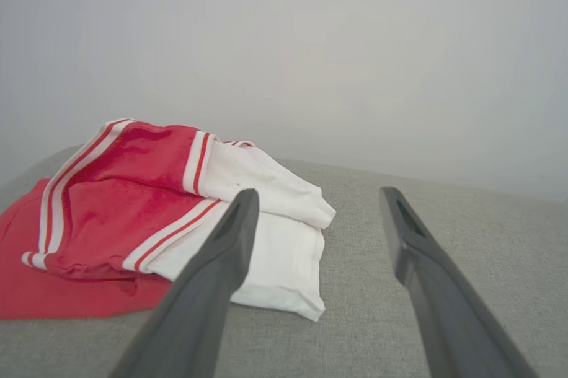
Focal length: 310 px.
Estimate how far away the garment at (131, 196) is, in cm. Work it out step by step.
True size ≈ 15.3 cm
Opposite edges: (131, 311), (132, 118)
Size in pixels = √((132 - 131)² + (311 - 118)²) = 193 px
Depth = focal length · true size / size in pixels = 310 · 15.3 / 193 = 24.6 cm
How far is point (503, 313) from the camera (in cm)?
25.7
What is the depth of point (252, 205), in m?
0.097
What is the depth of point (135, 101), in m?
0.572
